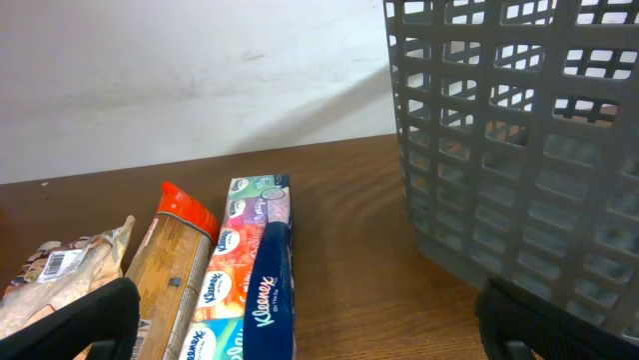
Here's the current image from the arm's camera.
The long package at x=243, y=324 lies roughly 6.2 in from the fingertips.
The lateral offset of the dark grey slotted plastic basket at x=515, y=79 from the gripper fingertips is 4.3 in to the right.
Only counting the approach direction, the dark grey slotted plastic basket is forward of the fingertip plane by 4.5 in.
